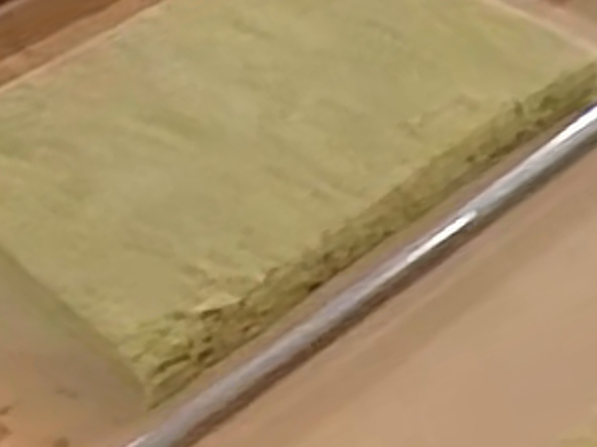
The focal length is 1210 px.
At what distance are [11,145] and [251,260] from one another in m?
0.24

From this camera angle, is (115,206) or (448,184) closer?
(115,206)

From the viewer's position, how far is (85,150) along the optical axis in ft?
2.99

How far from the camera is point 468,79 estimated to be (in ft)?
3.11

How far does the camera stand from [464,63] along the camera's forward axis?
3.185ft

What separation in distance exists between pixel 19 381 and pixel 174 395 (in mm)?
104

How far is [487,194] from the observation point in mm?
954

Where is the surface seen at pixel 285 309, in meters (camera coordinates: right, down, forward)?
(-0.009, 0.057, 0.811)

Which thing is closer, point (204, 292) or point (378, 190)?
point (204, 292)

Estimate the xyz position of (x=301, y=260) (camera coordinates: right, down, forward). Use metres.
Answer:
(0.002, 0.025, 0.812)

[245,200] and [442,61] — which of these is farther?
[442,61]

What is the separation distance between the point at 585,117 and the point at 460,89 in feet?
0.44

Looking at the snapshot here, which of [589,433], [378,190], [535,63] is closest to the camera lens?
[589,433]

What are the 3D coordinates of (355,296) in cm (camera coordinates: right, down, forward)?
(4.1, 5.2, 86.2)

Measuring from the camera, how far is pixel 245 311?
0.79m

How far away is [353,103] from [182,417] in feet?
0.97

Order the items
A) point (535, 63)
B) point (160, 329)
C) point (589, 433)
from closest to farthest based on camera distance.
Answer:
point (589, 433), point (160, 329), point (535, 63)

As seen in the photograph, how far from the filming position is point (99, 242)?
0.81 m

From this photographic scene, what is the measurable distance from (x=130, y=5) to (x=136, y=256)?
41.4 cm

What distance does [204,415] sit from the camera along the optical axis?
0.78 meters

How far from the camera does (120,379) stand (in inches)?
30.03

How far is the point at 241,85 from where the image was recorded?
0.96m

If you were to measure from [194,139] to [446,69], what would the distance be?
0.689 feet
